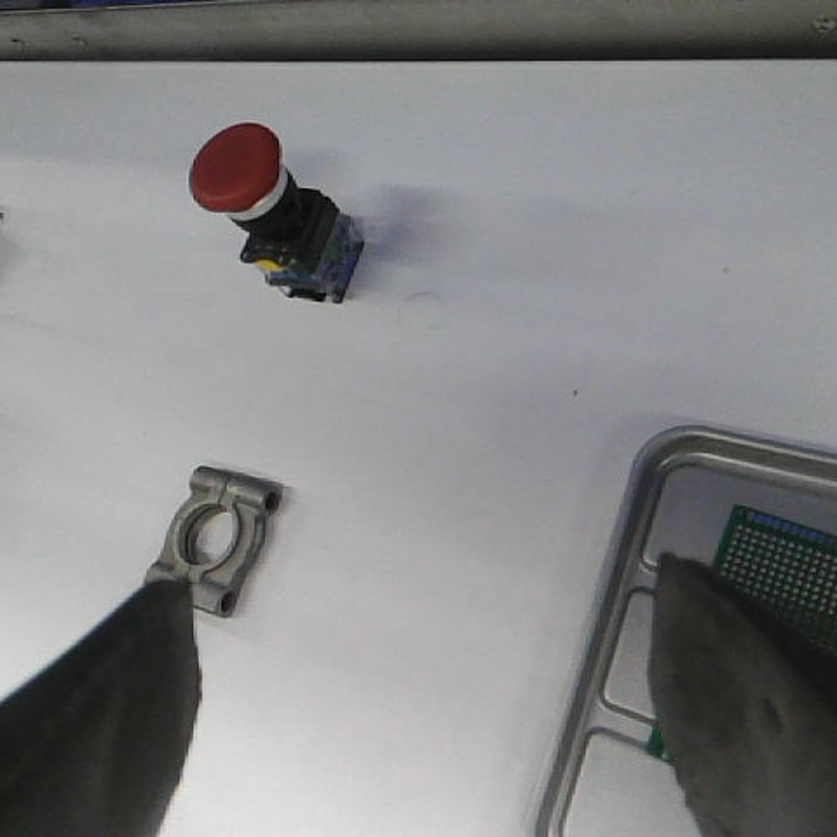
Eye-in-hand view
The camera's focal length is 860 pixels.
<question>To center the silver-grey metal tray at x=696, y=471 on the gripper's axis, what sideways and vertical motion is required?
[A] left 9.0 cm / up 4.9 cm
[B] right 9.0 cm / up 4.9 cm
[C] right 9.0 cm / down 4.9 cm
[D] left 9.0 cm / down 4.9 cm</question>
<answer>[C] right 9.0 cm / down 4.9 cm</answer>
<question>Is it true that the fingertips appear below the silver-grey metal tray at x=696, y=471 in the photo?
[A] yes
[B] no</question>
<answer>[A] yes</answer>
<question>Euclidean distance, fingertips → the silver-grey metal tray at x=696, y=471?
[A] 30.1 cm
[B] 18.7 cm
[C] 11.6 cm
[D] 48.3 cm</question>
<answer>[B] 18.7 cm</answer>
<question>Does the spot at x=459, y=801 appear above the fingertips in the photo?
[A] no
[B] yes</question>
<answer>[A] no</answer>
